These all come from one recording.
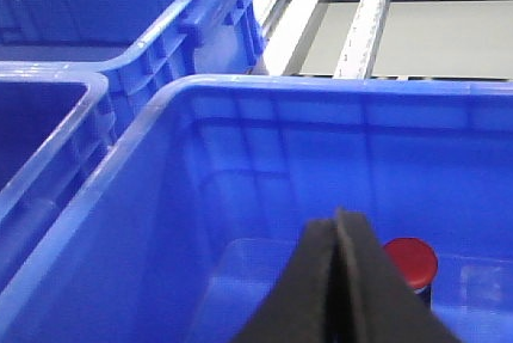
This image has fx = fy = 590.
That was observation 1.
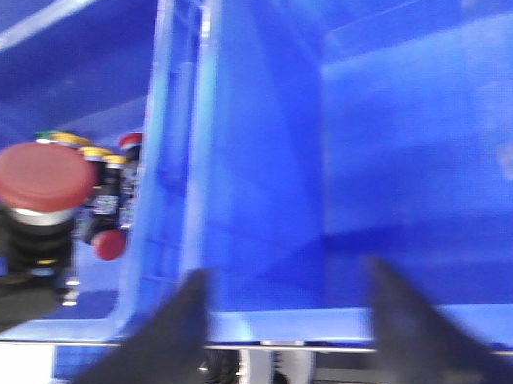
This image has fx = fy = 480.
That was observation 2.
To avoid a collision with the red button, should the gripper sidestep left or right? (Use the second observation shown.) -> right
